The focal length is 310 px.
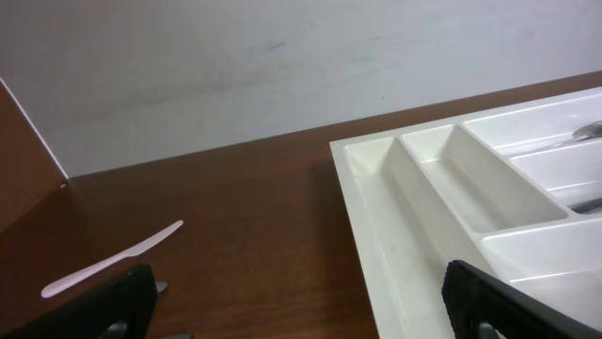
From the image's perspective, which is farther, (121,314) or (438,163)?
(438,163)

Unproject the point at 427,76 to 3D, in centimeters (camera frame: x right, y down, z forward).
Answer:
(23.5, -17.6, 57.1)

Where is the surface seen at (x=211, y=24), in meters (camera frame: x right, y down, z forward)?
(-0.159, -0.254, 0.527)

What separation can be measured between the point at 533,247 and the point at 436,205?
81 millimetres

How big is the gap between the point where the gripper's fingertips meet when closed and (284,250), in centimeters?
25.4

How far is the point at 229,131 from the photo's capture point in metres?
0.620

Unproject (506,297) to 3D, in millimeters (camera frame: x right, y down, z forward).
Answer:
(46, 29, 69)

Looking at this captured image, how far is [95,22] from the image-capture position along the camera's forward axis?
52.5 cm

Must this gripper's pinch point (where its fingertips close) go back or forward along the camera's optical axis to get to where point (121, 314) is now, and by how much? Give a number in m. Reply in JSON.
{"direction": "back", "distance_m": 0.017}

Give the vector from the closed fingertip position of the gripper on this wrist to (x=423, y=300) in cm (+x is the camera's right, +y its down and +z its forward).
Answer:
(10.3, 7.6, 16.1)

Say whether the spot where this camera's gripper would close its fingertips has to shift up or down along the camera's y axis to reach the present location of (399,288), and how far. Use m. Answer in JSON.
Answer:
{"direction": "down", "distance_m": 0.072}

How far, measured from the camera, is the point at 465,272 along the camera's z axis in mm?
84

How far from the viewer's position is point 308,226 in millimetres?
368

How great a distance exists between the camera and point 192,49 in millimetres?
545

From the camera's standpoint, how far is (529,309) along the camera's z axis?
0.063 m

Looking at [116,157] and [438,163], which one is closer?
[438,163]

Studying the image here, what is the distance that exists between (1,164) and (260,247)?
1.754 feet

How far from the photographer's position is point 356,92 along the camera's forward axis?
58.4cm

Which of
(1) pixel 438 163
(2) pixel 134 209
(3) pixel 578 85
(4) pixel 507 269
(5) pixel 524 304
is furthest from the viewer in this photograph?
(3) pixel 578 85

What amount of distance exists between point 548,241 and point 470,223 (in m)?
0.080

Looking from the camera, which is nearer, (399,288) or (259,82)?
(399,288)

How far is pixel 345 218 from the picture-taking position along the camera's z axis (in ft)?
1.198

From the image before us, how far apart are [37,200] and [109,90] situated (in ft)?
0.851

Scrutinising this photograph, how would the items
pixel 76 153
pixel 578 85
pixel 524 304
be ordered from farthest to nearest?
pixel 76 153, pixel 578 85, pixel 524 304

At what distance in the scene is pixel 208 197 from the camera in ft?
1.561

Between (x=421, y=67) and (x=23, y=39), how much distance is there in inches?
28.29

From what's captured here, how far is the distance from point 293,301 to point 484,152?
26.7 centimetres
